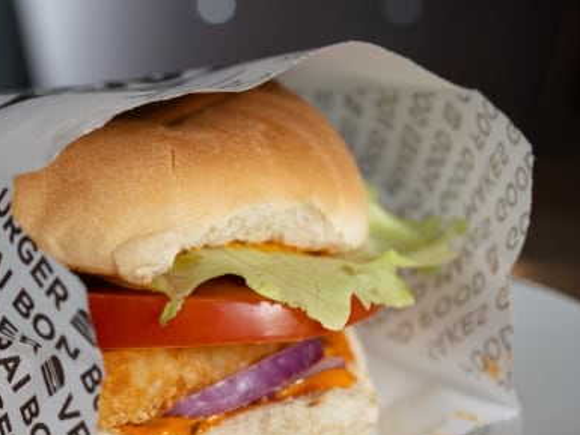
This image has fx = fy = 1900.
**Question:** distance from camera to the red tomato slice seen at (x=201, y=318)? A rough figure will do. Answer in a sentence.
**Answer:** From the lens, the red tomato slice seen at (x=201, y=318) is about 47cm away.

**Question:** Estimate the distance between the camera and the burger seen at (x=223, y=292). A rough figure will do. Answer in a sentence.
**Answer:** The burger seen at (x=223, y=292) has a depth from the camera of 47cm.

**Question:** How far does the toasted bun crust seen at (x=195, y=185) lie from the point of view of this shot? A rough figure will do. Answer in a sentence.
**Answer:** The toasted bun crust seen at (x=195, y=185) appears at a camera distance of 47cm.

**Question:** is the surface at (x=226, y=422) further away than 60cm from cam
Yes or no?
**Answer:** No

